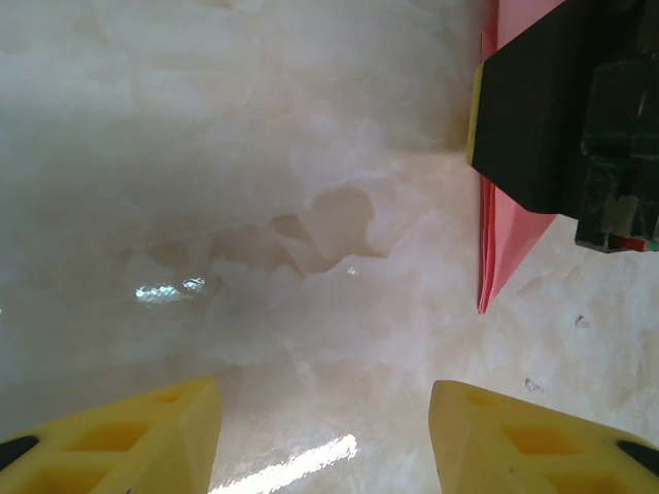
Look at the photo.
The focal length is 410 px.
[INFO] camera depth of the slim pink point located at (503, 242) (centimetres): 17
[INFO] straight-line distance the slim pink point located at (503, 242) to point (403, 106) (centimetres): 7
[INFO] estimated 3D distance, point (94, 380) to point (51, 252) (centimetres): 3
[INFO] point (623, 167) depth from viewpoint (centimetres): 8
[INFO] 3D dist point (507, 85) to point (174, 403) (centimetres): 11
